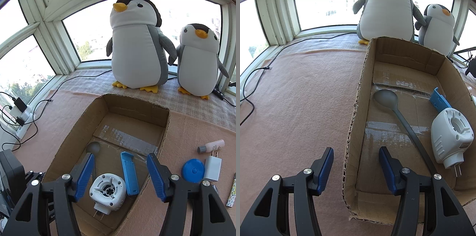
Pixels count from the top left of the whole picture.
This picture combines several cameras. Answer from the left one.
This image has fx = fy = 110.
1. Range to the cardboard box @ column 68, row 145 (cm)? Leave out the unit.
21.4
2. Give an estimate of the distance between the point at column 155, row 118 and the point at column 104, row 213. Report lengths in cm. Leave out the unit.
20.8
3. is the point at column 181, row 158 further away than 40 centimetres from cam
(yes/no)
no
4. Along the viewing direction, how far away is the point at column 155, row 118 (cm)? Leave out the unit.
23.1
